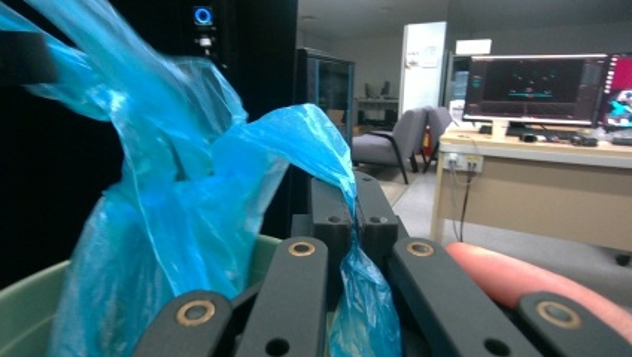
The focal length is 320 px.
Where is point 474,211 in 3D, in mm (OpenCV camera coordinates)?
(772, 158, 1549)

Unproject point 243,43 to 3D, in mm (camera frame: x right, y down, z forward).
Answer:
(-322, -621, 1474)

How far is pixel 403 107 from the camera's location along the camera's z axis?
16.178ft

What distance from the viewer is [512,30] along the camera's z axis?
465.3 centimetres

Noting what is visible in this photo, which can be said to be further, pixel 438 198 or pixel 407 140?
pixel 407 140

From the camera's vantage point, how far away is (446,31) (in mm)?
4543

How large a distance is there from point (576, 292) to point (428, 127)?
4.064 metres

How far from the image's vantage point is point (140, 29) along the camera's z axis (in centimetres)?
121.8

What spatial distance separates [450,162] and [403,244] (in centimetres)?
161.3

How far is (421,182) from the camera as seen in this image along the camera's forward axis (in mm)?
3448

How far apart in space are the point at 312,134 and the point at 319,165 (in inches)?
0.77

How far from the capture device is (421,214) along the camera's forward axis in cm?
256.9

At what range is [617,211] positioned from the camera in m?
1.315

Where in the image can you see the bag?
(216, 171)

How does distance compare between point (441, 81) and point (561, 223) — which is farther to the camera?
point (441, 81)

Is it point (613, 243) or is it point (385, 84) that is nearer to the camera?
point (613, 243)

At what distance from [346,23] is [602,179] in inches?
194.17

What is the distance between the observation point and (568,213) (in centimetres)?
138.8
